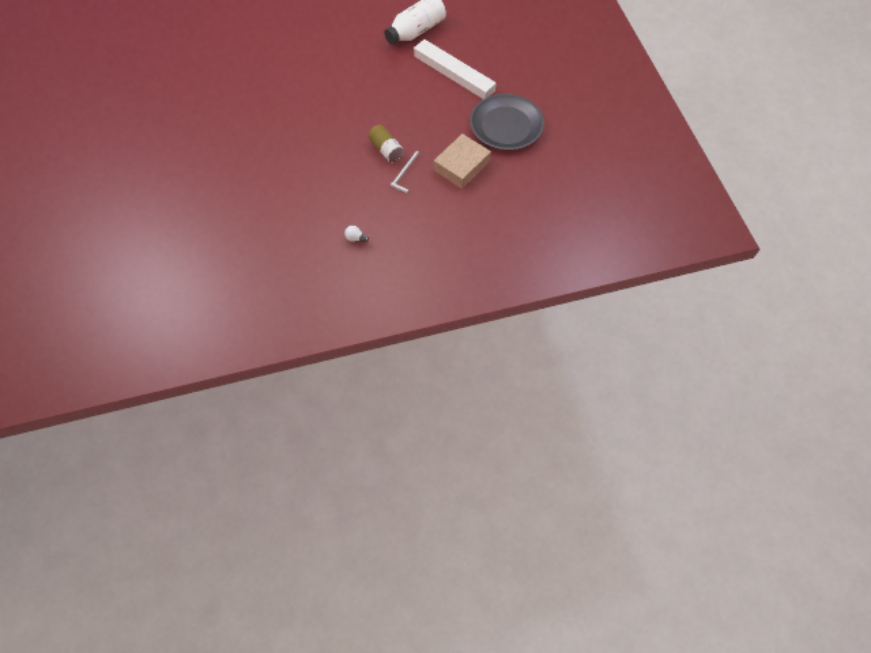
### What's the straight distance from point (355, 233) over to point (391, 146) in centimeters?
17.7 cm

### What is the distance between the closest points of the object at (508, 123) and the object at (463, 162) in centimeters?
1.7 cm

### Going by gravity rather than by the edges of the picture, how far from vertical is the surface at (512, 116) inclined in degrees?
90°

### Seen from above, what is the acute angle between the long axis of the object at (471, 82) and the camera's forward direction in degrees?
49°

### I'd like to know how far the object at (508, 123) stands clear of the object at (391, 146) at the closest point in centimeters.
12.8 cm

